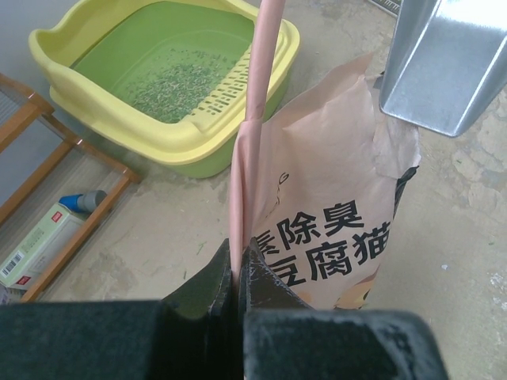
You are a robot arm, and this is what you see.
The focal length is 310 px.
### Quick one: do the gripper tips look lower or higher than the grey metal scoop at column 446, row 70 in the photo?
The gripper tips are lower in the photo.

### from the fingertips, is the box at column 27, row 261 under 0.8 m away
Yes.

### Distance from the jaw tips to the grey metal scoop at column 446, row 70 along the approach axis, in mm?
Close to 88 mm.

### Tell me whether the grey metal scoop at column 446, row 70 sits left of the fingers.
No.

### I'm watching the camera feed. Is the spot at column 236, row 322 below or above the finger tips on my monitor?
The spot at column 236, row 322 appears below the finger tips in the image.

